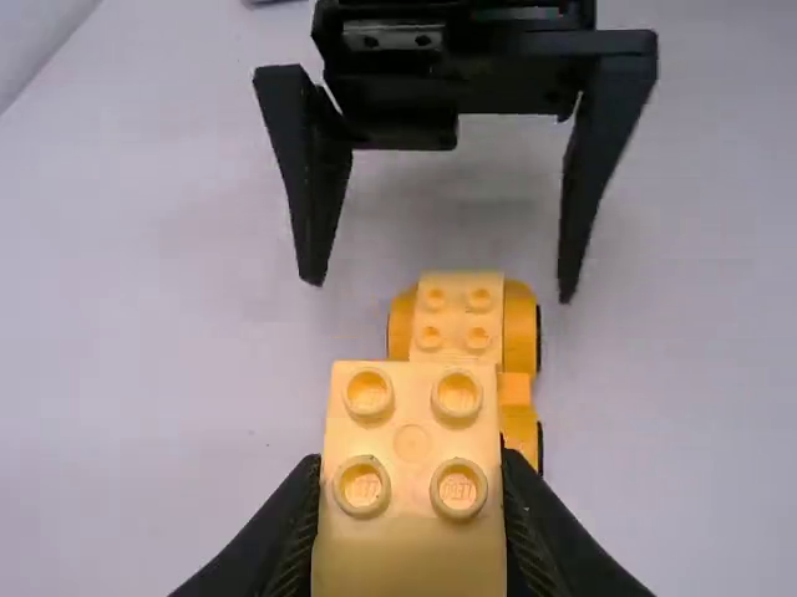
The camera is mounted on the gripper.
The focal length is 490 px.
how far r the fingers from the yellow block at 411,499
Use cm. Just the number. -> 1.3
